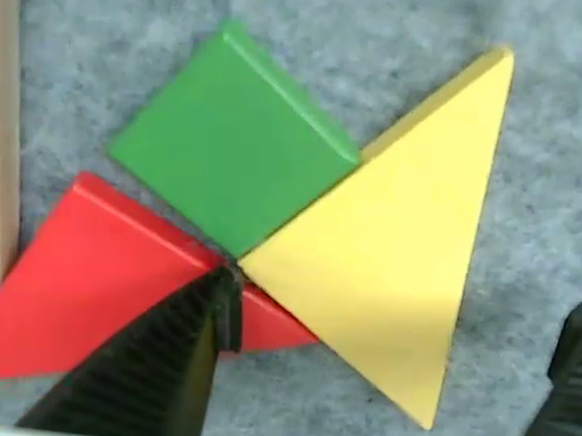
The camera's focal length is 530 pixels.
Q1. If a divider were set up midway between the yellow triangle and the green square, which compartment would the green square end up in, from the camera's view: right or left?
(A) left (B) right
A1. A

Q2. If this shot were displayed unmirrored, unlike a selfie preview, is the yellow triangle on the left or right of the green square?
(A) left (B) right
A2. B

